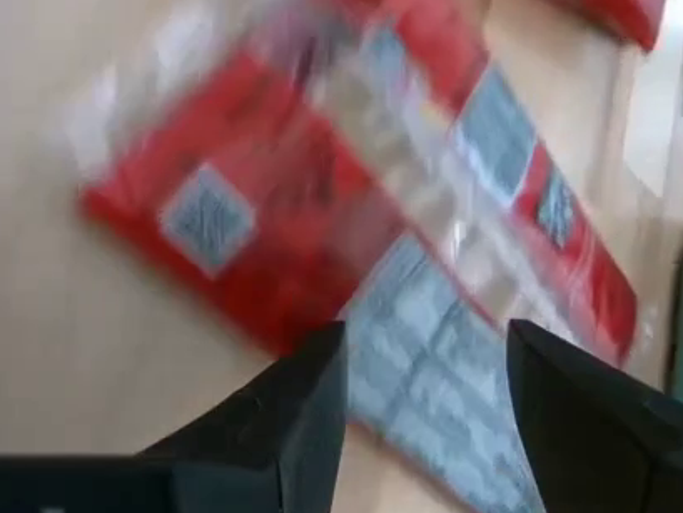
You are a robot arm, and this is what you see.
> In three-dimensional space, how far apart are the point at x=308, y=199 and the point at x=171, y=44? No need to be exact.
It comes to 4 centimeters.
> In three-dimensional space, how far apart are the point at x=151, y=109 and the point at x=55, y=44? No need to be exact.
It comes to 2 centimeters.
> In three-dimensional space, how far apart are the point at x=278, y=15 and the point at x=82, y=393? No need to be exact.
It comes to 8 centimeters.
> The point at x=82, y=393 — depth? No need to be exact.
10 centimeters, roughly.
